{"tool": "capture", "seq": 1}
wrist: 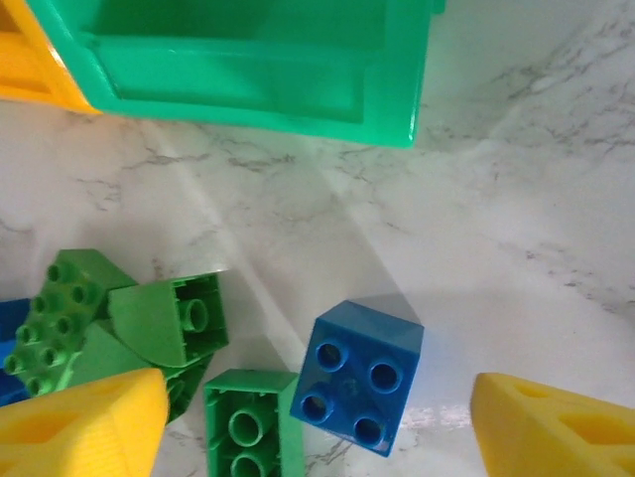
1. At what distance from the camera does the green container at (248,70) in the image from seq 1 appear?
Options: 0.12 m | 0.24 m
0.12 m
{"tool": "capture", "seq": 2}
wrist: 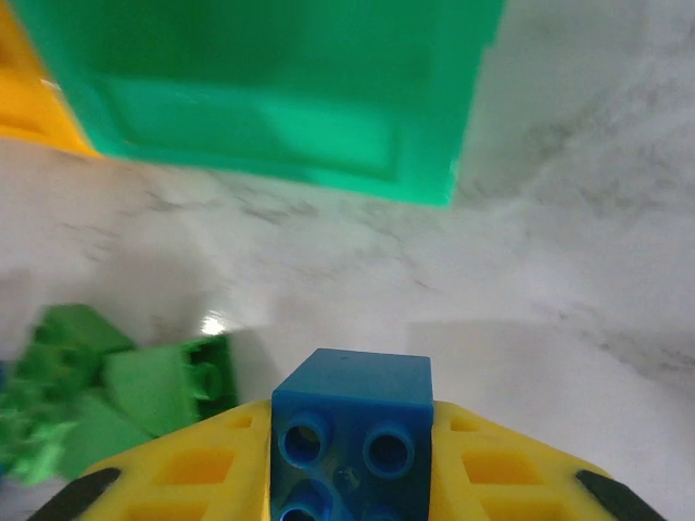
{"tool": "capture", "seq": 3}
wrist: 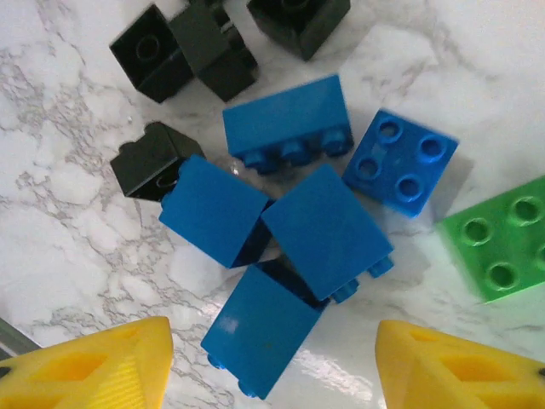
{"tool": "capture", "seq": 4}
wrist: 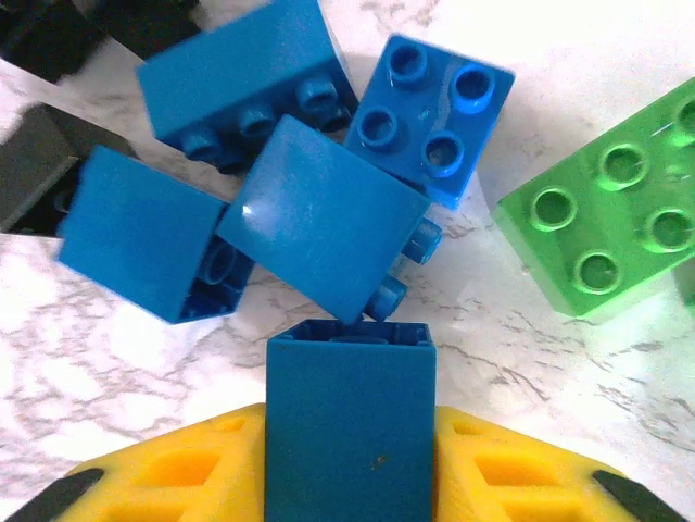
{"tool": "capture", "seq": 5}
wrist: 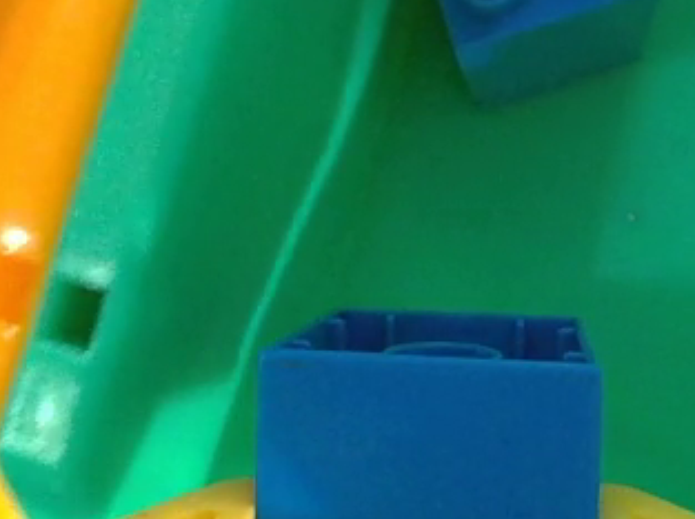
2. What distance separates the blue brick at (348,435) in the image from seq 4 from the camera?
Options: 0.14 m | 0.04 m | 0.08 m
0.08 m
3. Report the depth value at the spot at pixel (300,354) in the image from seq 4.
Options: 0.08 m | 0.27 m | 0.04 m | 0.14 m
0.08 m
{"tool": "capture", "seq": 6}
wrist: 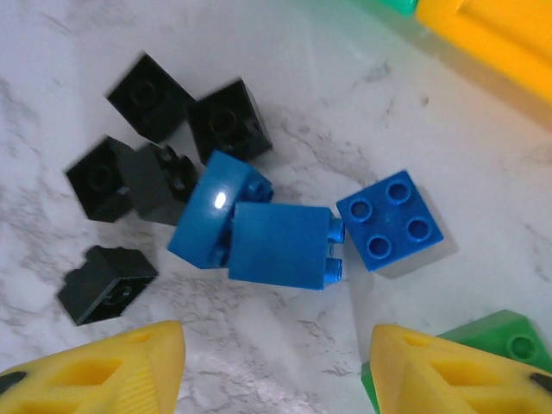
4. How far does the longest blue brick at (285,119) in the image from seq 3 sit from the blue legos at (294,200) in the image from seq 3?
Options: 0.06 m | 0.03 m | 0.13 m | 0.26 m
0.03 m
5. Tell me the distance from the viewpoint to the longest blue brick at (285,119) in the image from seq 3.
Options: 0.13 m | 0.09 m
0.13 m
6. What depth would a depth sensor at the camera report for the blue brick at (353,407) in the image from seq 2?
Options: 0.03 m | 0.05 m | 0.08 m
0.08 m
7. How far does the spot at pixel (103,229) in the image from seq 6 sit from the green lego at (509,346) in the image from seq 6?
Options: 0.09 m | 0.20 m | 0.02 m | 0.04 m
0.20 m
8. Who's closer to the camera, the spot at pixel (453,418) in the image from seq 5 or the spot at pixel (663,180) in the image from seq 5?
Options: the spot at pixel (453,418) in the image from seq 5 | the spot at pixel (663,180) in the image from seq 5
the spot at pixel (453,418) in the image from seq 5
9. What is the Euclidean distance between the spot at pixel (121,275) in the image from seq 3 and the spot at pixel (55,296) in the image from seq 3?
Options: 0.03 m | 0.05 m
0.05 m
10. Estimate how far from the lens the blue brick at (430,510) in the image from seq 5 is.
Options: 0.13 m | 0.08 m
0.08 m
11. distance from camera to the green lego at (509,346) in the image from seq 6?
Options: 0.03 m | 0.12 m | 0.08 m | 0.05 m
0.12 m
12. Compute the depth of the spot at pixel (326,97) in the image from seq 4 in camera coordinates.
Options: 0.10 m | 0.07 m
0.10 m
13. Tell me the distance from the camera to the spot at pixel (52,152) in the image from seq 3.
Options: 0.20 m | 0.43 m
0.20 m
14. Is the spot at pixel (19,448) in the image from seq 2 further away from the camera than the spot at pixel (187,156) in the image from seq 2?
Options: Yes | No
Yes
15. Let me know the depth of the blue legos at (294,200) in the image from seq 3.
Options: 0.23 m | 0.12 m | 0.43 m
0.12 m
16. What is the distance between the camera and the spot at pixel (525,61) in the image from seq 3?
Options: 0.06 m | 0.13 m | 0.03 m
0.13 m
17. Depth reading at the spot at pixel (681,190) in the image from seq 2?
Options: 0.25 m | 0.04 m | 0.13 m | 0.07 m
0.13 m
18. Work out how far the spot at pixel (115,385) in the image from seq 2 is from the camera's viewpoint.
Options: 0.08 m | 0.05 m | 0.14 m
0.14 m
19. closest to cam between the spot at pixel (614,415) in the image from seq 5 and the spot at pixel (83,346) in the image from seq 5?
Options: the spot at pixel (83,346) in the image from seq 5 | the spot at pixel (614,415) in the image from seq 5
the spot at pixel (83,346) in the image from seq 5
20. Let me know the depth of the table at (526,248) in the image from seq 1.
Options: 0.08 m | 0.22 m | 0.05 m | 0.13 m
0.13 m
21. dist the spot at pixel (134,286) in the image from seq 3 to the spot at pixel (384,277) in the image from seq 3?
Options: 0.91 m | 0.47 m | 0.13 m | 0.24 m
0.13 m
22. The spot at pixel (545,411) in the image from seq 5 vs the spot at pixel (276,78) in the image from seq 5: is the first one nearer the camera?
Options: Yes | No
Yes
